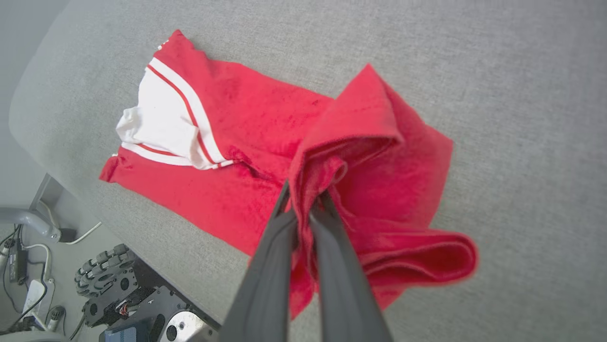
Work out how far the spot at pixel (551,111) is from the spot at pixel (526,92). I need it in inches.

Around 0.8 in, point to point.

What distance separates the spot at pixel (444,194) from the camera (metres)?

0.163 m from the camera.

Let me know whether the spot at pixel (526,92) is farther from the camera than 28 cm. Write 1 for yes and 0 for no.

0

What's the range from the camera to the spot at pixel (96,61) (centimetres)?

33.2 cm, roughly.

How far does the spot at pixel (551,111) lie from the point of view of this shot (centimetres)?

Close to 15.7 cm.

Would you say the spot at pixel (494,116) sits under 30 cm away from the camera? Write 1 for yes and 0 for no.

1

